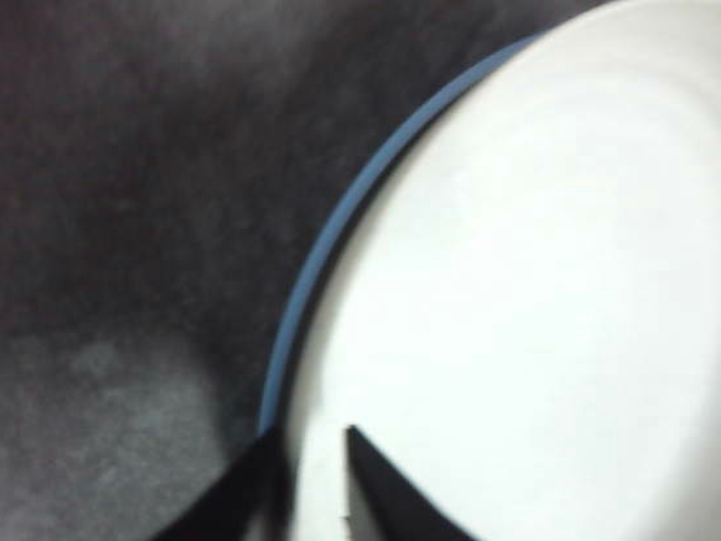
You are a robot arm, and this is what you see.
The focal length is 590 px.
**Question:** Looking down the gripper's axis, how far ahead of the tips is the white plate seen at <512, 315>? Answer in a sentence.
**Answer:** The remaining forward travel before the fingers are even with the white plate seen at <512, 315> is 4.4 cm.

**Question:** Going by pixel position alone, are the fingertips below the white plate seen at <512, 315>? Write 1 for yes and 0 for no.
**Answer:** 1.

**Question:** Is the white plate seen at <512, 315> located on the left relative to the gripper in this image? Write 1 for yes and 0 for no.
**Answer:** 0

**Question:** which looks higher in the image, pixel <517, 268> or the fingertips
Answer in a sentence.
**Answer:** Pixel <517, 268> is higher in the image.

